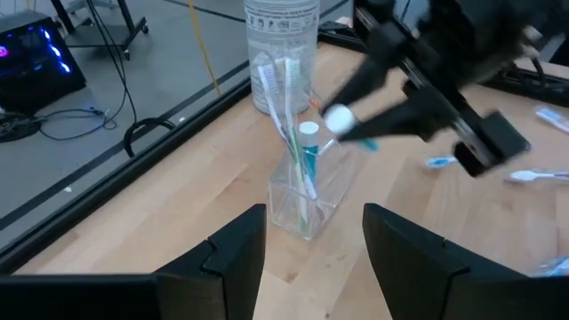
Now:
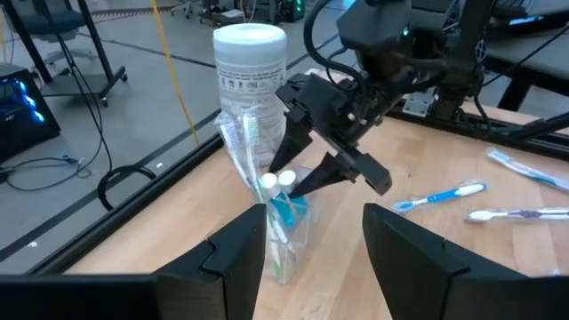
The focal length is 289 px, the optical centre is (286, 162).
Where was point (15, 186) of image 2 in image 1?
[48, 135]
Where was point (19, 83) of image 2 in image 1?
[43, 31]
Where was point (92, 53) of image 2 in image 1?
[112, 2]
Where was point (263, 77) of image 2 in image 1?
[296, 16]
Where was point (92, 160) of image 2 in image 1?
[117, 112]
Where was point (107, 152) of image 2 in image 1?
[131, 104]
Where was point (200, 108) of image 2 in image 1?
[222, 62]
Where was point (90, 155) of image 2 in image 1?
[115, 107]
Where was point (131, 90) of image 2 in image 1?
[152, 42]
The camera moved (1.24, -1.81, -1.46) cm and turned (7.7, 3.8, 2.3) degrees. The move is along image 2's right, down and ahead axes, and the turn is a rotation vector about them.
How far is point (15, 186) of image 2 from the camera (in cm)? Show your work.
In image 1: (48, 135)
Lens distortion: small
Corrected for the turn = (48, 135) rotated by (-7.7, -3.8, -2.3) degrees = (14, 184)
Disparity in y = 184 - 186 = -2 px, too small to triangulate
Depth ≈ 166.6 cm
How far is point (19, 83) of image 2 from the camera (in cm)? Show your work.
In image 1: (43, 31)
Lens distortion: small
Corrected for the turn = (43, 31) rotated by (-7.7, -3.8, -2.3) degrees = (17, 79)
Disparity in y = 79 - 83 = -4 px, too small to triangulate
Depth ≈ 181.3 cm
